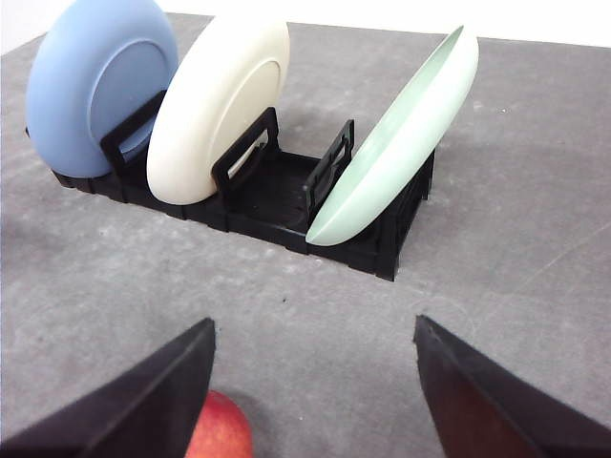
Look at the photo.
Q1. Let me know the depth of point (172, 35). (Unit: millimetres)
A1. 439 millimetres

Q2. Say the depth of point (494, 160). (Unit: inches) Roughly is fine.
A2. 18 inches

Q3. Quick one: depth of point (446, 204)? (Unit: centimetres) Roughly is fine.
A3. 41 centimetres

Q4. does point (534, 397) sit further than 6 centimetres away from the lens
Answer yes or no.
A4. yes

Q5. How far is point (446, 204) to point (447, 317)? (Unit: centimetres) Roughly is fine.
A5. 12 centimetres

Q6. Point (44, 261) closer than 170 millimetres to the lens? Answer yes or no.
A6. no

